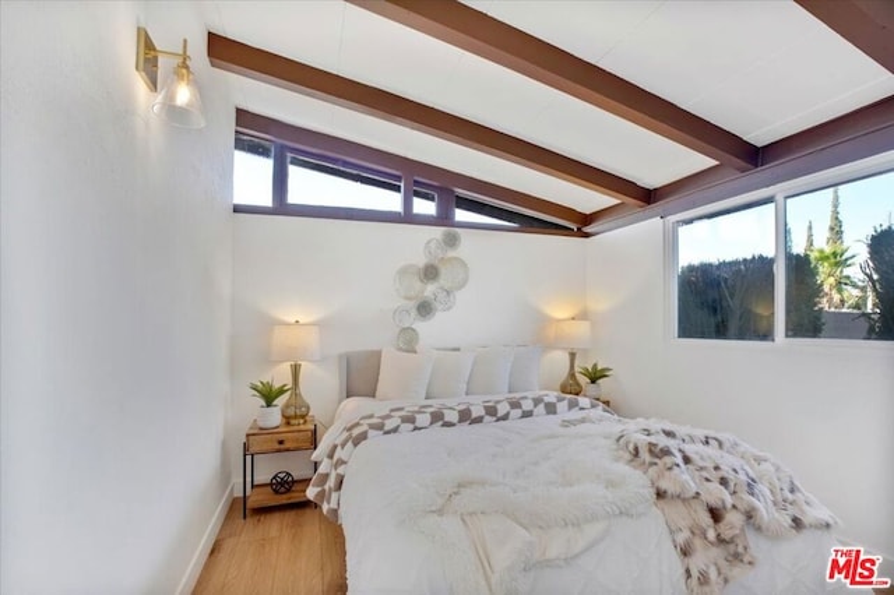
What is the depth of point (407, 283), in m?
3.689
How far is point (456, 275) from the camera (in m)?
3.840
